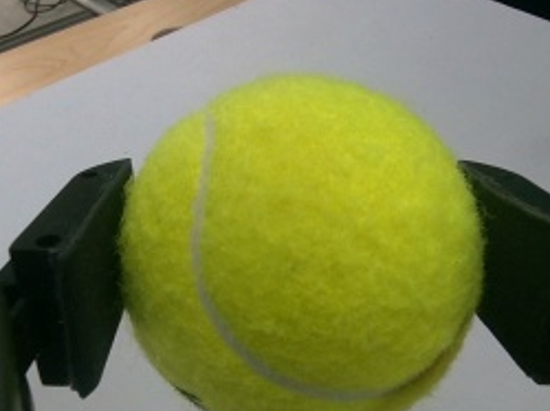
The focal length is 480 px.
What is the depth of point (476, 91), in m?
0.357
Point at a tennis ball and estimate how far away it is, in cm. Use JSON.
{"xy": [302, 236], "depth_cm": 6.1}
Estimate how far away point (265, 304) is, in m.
0.061
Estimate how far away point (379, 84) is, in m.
0.355
